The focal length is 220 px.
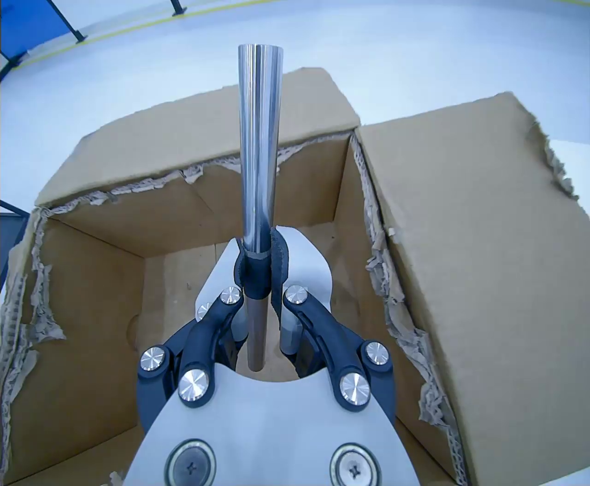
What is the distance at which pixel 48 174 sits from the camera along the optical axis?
146.1 cm

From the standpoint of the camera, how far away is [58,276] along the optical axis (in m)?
0.21

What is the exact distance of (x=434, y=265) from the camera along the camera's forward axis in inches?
5.04

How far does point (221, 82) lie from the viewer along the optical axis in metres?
1.53

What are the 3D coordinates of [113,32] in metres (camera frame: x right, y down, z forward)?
(-1.769, -2.181, 2.159)

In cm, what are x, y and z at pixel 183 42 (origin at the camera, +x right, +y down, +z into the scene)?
(-84.1, -169.0, 182.6)

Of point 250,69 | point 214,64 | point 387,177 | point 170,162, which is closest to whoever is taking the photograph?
point 250,69

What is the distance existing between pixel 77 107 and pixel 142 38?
36.80 inches

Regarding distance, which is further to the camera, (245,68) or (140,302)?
(140,302)

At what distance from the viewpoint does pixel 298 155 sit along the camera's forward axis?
19.6 cm

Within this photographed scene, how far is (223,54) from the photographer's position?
164.6 cm

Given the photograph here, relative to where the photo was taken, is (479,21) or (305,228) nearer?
(305,228)

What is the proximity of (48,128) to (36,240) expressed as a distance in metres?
2.40

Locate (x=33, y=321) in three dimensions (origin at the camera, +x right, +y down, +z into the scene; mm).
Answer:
(-219, 74, 185)

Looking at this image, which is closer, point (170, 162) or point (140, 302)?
point (170, 162)

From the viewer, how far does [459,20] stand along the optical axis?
4.619 feet

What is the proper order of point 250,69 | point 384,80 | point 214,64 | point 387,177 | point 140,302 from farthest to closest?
point 214,64 > point 384,80 > point 140,302 > point 387,177 > point 250,69

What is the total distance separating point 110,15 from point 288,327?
3.63m

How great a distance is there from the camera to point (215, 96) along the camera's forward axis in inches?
8.81

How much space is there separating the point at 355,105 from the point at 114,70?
209.4 cm

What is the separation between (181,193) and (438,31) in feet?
7.24

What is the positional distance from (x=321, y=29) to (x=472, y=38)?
1.07 metres

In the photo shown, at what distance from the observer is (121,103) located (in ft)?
5.38
